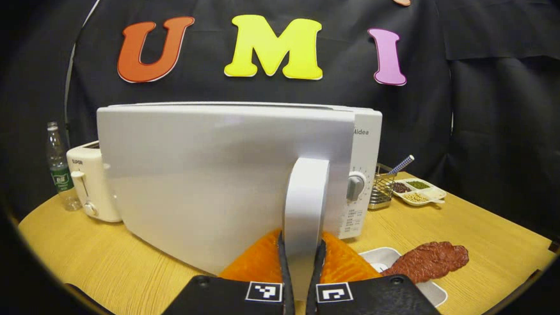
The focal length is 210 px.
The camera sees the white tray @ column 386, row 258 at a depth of 222 millimeters.
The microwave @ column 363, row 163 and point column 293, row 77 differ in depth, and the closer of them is the microwave @ column 363, row 163.
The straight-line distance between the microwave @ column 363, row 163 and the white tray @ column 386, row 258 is 157 millimeters.
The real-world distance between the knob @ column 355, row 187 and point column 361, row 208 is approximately 49 millimeters.
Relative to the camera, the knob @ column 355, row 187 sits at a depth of 246 millimeters.
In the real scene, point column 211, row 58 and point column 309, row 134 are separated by 637 millimeters, point to point.
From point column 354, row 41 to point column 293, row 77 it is 302 millimeters.
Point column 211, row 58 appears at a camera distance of 585 millimeters.
